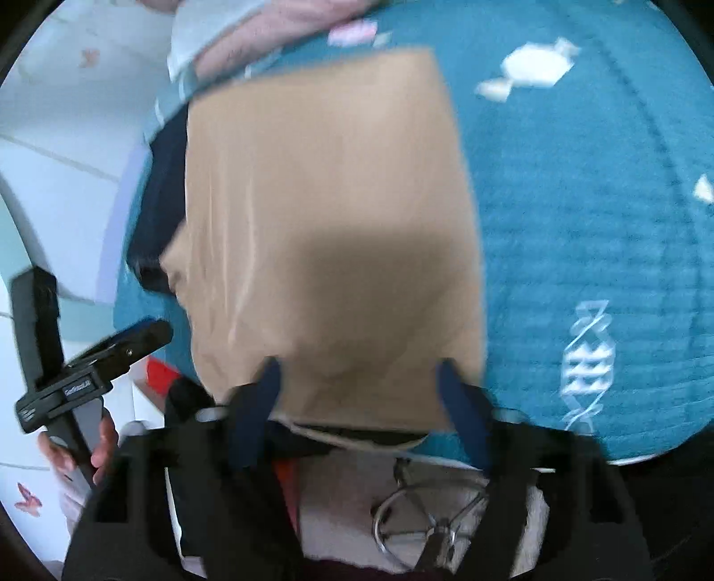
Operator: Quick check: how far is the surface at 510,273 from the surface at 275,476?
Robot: 41.2 centimeters
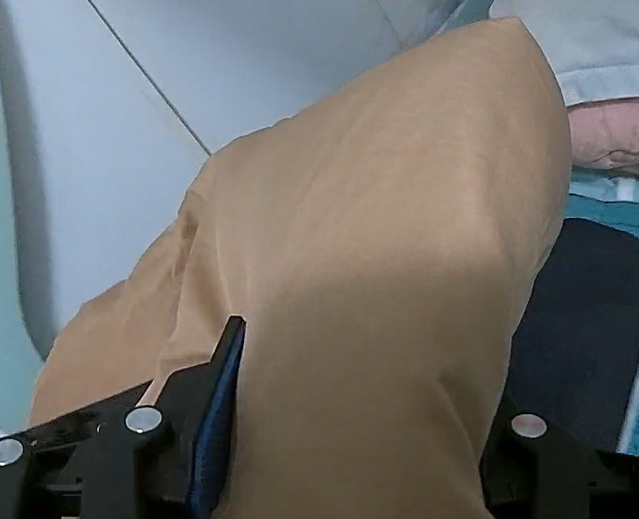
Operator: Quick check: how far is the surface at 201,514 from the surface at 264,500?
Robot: 1.1 centimeters
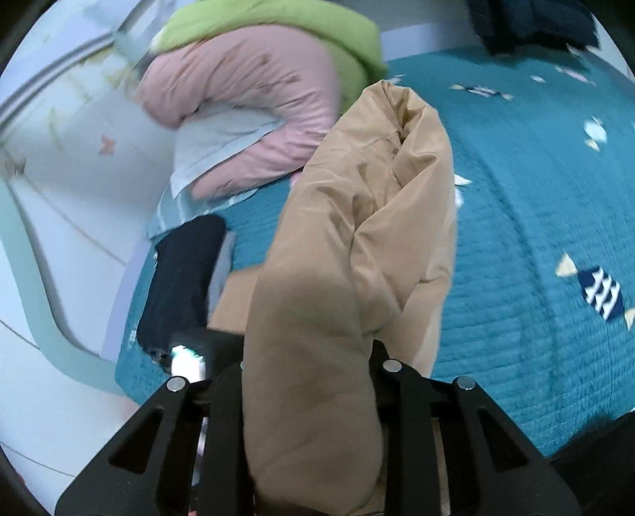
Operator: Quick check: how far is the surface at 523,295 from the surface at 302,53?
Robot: 55.0 centimeters
